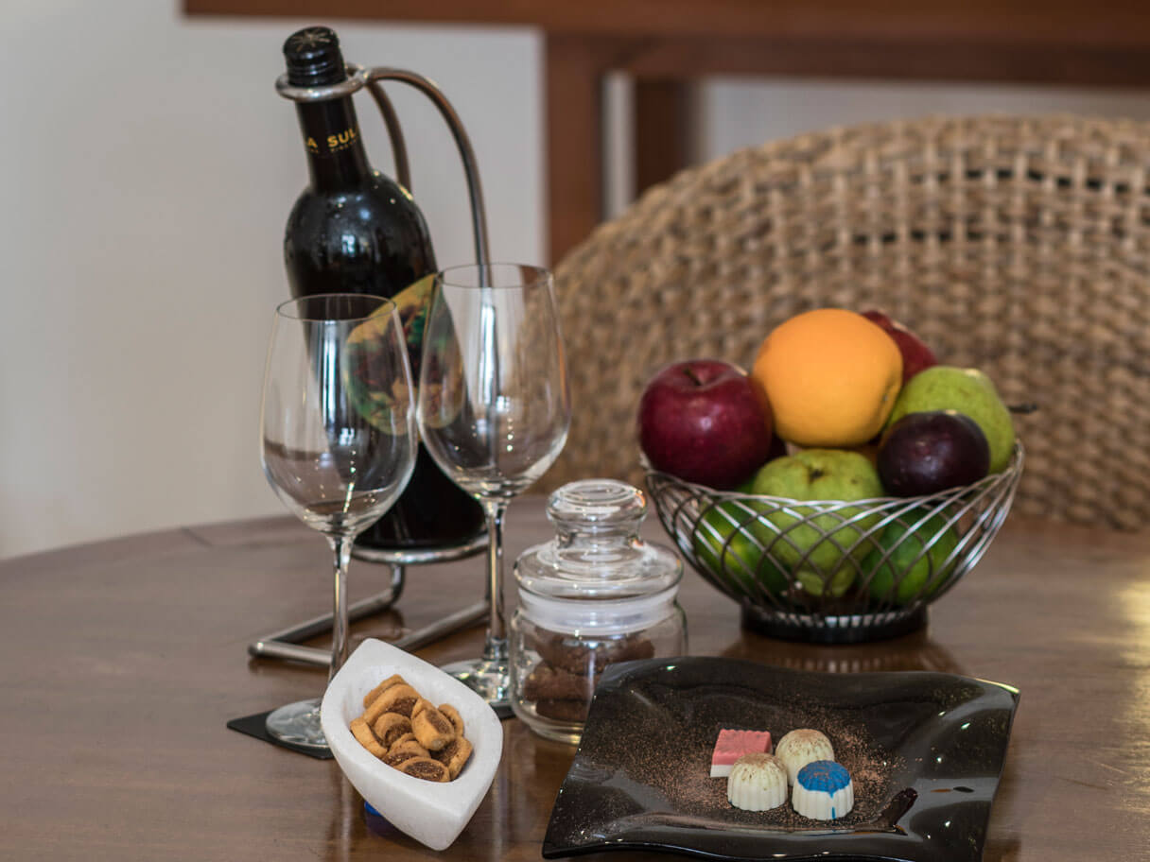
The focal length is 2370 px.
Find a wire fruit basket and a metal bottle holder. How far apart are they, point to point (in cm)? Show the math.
Wire fruit basket: pixel (834, 553), depth ≈ 122.8 cm
Metal bottle holder: pixel (378, 554), depth ≈ 130.2 cm
Offset across the image ≈ 24.8 cm
Depth offset = 130.2 − 122.8 = 7.4 cm
Distance = √(offset across the image² + depth offset²) = √(24.8² + 7.4²) = 25.9 cm
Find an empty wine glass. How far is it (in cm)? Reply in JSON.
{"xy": [335, 439], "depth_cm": 108.1}
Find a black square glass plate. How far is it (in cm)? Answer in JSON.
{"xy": [864, 720], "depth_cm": 111.2}
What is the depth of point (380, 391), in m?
1.082
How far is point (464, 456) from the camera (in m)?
1.161
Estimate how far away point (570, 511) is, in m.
1.120
